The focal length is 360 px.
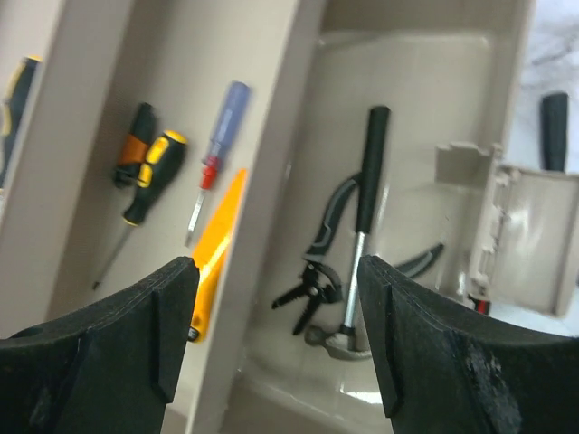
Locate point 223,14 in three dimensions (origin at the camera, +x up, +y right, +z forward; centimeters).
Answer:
(17.4, -5.8, 30.0)

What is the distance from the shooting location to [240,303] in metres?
0.242

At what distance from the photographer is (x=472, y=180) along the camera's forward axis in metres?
0.305

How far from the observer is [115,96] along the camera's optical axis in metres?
0.284

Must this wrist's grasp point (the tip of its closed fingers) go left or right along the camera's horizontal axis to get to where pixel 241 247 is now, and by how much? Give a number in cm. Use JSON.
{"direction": "left", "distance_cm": 2.7}

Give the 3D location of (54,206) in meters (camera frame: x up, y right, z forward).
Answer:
(0.008, -0.160, 0.237)

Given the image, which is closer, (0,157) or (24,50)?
(0,157)

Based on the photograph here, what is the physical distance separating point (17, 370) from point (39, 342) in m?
0.012

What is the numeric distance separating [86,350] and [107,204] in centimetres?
25.3

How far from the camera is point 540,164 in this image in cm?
30.8

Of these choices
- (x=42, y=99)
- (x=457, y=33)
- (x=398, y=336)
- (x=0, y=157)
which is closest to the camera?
(x=398, y=336)

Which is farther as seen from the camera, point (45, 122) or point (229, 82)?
point (229, 82)

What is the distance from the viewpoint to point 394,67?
1.219 ft

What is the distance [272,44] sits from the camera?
277 mm

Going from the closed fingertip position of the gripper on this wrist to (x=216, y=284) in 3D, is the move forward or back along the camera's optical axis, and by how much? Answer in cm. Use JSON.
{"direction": "forward", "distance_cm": 10.2}

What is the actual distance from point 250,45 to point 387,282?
9.62 inches

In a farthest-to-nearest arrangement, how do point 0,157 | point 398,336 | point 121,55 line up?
point 121,55 > point 0,157 > point 398,336

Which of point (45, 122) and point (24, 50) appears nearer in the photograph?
point (45, 122)

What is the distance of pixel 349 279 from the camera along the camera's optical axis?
342mm

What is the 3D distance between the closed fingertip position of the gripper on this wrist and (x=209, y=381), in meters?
0.120

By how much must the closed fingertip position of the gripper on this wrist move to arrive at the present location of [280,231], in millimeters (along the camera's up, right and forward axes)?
(6, -6, 244)

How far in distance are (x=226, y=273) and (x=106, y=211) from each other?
0.467 feet

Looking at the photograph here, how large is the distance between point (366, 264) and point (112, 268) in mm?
248

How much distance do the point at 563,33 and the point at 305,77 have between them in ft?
0.807

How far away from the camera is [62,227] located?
0.806 ft

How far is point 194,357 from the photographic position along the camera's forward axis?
0.264 m

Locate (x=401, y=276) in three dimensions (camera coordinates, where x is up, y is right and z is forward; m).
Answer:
(-0.019, 0.036, 0.116)
